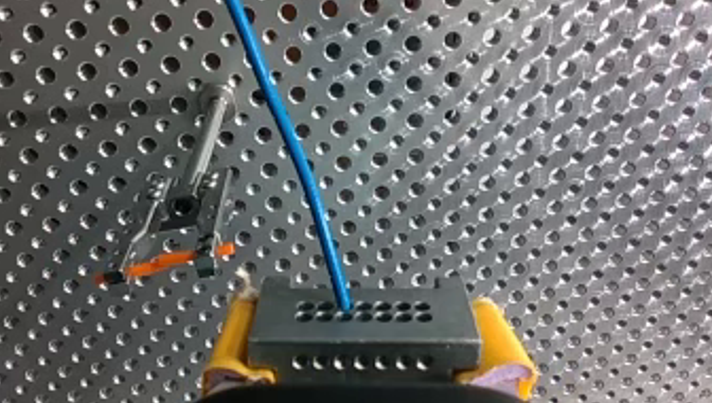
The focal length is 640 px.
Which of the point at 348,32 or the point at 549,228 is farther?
the point at 549,228

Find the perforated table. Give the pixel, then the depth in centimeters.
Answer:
[592,109], 34.5 centimeters

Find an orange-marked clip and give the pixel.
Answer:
(179, 217)

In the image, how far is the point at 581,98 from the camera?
1.122 ft

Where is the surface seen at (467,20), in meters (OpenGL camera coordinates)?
(0.055, 0.090, -0.320)

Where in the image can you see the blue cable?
(276,109)

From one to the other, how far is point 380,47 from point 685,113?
17.4 cm

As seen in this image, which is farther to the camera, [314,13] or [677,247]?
[677,247]

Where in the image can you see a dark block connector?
(365, 321)

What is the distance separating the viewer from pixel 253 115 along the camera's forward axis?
1.084 feet

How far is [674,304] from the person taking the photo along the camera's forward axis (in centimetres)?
40.8

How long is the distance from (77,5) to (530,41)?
220 mm

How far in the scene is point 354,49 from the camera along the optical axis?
12.62 inches

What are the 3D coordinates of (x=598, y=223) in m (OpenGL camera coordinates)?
(0.143, -0.013, -0.377)

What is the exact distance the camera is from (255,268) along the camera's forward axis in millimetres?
372

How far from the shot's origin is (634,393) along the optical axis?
0.440 metres

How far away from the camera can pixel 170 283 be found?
0.369 meters

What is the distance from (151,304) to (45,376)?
0.273 feet

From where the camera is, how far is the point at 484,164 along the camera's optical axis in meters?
0.353

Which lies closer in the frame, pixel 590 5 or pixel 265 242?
pixel 590 5

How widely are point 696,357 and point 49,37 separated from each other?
1.425 feet
